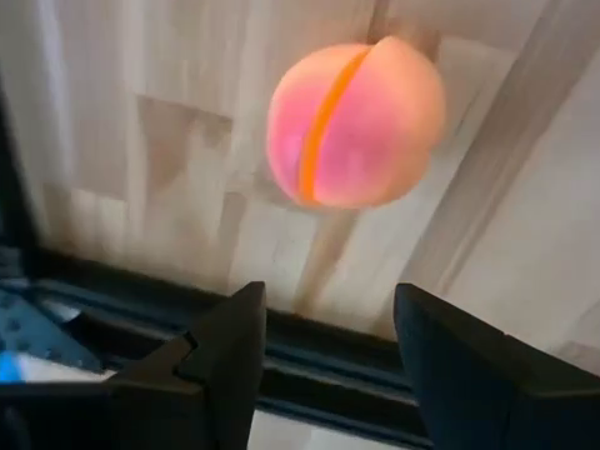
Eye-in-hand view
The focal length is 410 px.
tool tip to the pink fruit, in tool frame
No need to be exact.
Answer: right 1 centimetre, then up 5 centimetres, then forward 2 centimetres
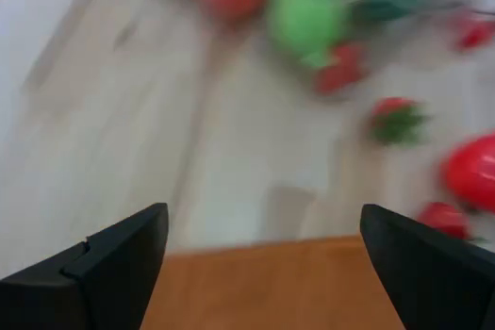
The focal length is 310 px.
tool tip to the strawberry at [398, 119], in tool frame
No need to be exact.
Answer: right 10 centimetres, then up 1 centimetre, then forward 12 centimetres
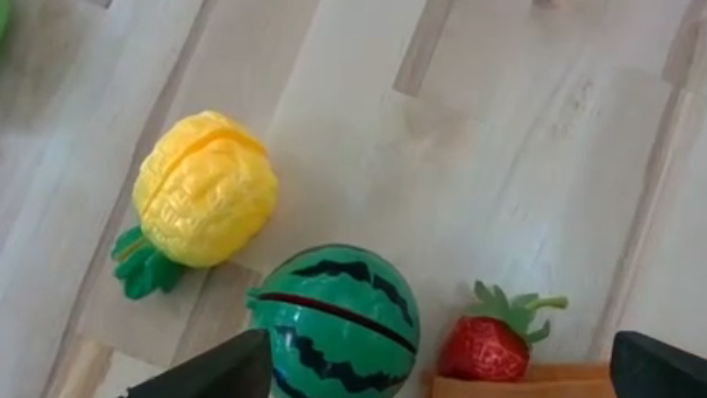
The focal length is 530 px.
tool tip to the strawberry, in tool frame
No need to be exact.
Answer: right 2 centimetres, then down 5 centimetres, then forward 8 centimetres
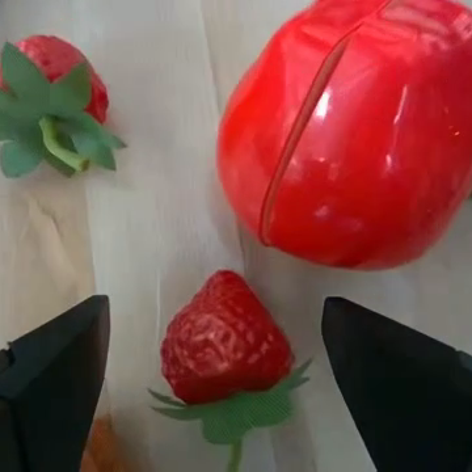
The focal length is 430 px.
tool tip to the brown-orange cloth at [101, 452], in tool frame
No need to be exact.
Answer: left 3 centimetres, then down 4 centimetres, then back 1 centimetre
